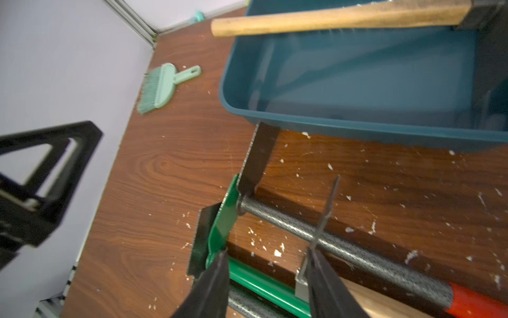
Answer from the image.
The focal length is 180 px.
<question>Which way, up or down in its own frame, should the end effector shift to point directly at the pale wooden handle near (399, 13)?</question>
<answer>Up.</answer>
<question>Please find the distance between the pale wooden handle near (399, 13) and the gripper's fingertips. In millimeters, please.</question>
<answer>283 millimeters.</answer>
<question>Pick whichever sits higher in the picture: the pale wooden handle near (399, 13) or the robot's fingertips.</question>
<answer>The pale wooden handle near (399, 13).</answer>
